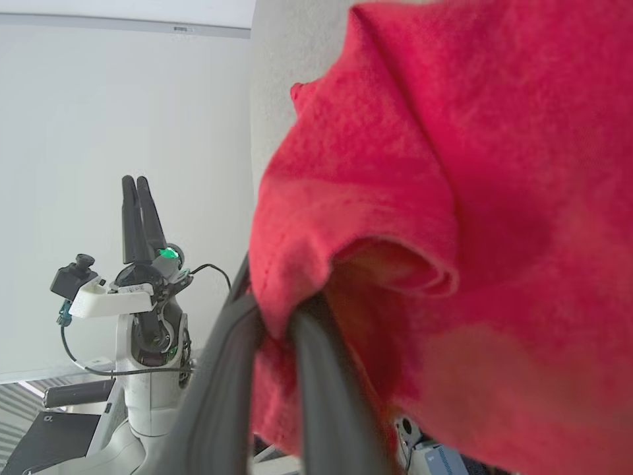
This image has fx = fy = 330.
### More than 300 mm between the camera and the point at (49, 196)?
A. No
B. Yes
B

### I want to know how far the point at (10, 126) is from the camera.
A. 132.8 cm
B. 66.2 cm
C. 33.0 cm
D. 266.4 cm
B

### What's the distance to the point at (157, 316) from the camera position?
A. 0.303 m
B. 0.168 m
A

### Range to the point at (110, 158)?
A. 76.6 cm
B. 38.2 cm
A

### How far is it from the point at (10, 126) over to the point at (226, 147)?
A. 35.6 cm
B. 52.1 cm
B

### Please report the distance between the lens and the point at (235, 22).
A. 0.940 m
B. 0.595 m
A

